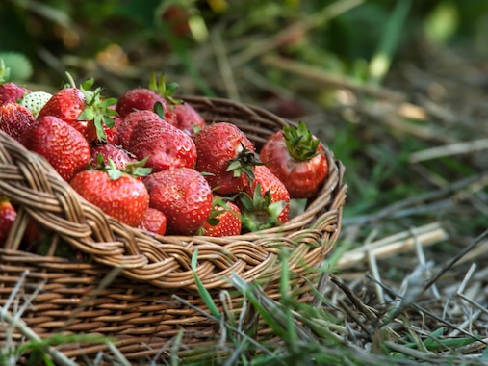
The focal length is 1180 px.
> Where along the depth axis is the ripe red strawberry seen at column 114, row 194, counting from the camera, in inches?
20.1 in
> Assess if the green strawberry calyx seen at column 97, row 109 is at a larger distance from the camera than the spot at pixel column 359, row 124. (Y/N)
N
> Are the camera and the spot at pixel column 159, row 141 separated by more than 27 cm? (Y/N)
Y
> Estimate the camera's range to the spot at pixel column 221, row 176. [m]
0.579 m
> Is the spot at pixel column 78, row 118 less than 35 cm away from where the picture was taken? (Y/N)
N
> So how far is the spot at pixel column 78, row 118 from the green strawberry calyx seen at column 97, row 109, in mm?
12 mm
